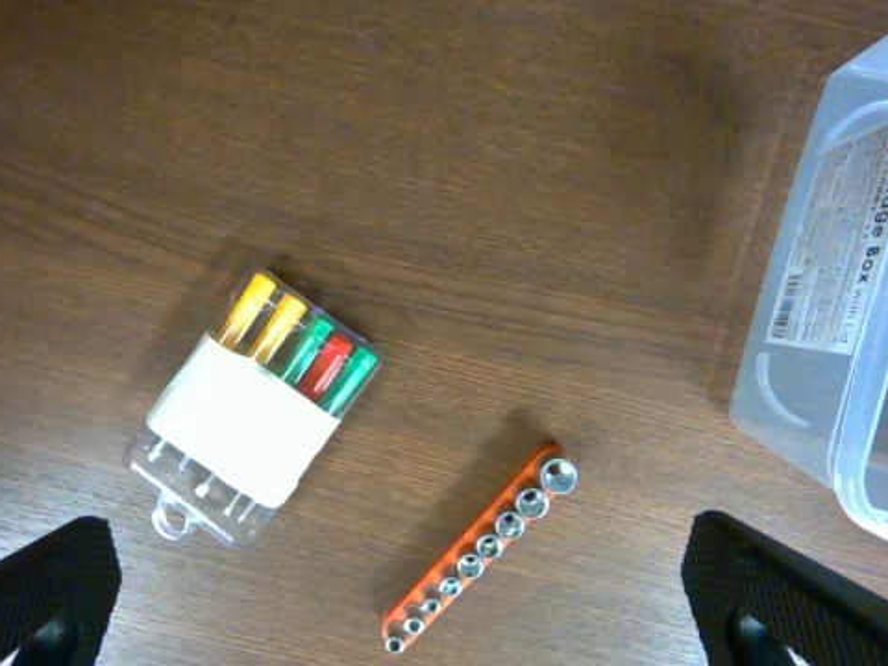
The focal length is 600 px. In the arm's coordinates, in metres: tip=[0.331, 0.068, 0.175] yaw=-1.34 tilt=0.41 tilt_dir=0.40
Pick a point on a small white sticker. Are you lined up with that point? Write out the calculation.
Small white sticker: pixel (861, 174)
Where the gripper would land: (433, 387)
Offset right in the picture ≈ 0.147 m
Offset up in the picture ≈ 0.084 m
Picture right, in the arm's axes = (cos(yaw), sin(yaw)) = (cos(-1.34), sin(-1.34)) = (0.229, -0.973)
Picture up, in the arm's axes = (-sin(yaw), cos(yaw)) = (0.973, 0.229)
Move = offset right × picture right + offset up × picture up = 0.147 × (0.229, -0.973) + 0.084 × (0.973, 0.229) = (0.115, -0.124) m
New position = tip + move = (0.331, 0.068) + (0.115, -0.124) = (0.446, -0.056) m
Distance to move = √(0.115² + (-0.124)²) = 0.169 m
Lined up (within 0.02 m)? 0.169 ≥ 0.02, so no
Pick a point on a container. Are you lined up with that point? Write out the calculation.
Container: pixel (866, 380)
Where the gripper would land: (433, 387)
Offset right in the picture ≈ 0.128 m
Offset up in the picture ≈ 0.017 m
Picture right, in the arm's axes = (cos(yaw), sin(yaw)) = (cos(-1.34), sin(-1.34)) = (0.229, -0.973)
Picture up, in the arm's axes = (-sin(yaw), cos(yaw)) = (0.973, 0.229)
Move = offset right × picture right + offset up × picture up = 0.128 × (0.229, -0.973) + 0.017 × (0.973, 0.229) = (0.046, -0.121) m
New position = tip + move = (0.331, 0.068) + (0.046, -0.121) = (0.377, -0.053) m
Distance to move = √(0.046² + (-0.121)²) = 0.129 m
Lined up (within 0.02 m)? 0.129 ≥ 0.02, so no
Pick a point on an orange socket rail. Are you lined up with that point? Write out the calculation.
Orange socket rail: pixel (524, 481)
Where the gripper would land: (433, 387)
Offset right in the picture ≈ 0.042 m
Offset up in the picture ≈ -0.041 m
Picture right, in the arm's axes = (cos(yaw), sin(yaw)) = (cos(-1.34), sin(-1.34)) = (0.229, -0.973)
Picture up, in the arm's axes = (-sin(yaw), cos(yaw)) = (0.973, 0.229)
Move = offset right × picture right + offset up × picture up = 0.042 × (0.229, -0.973) + (-0.041) × (0.973, 0.229) = (-0.030, -0.050) m
New position = tip + move = (0.331, 0.068) + (-0.030, -0.050) = (0.301, 0.018) m
Distance to move = √((-0.030)² + (-0.050)²) = 0.058 m
Lined up (within 0.02 m)? 0.058 ≥ 0.02, so no
